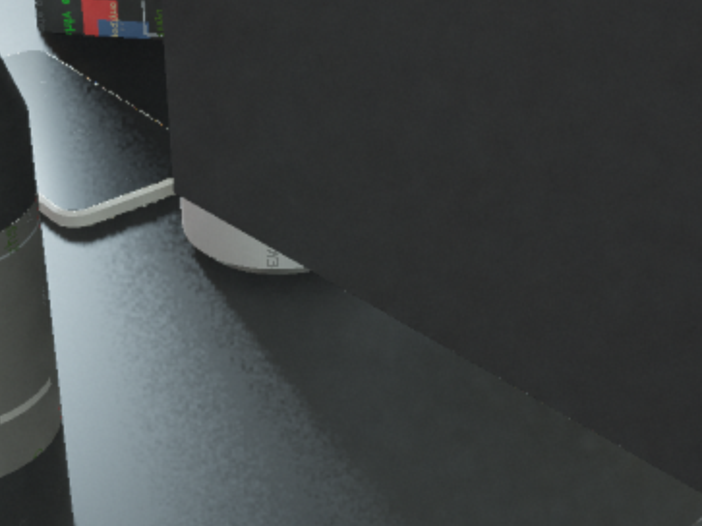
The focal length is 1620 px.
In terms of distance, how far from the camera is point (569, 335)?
1.322ft

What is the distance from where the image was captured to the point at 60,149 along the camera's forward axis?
69.0cm

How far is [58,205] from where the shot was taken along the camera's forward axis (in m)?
0.647

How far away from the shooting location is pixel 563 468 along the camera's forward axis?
1.698ft

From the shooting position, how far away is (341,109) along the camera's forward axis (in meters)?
0.437

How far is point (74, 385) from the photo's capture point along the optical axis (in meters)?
0.556

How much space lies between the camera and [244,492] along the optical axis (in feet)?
1.665

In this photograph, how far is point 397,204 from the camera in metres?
0.434
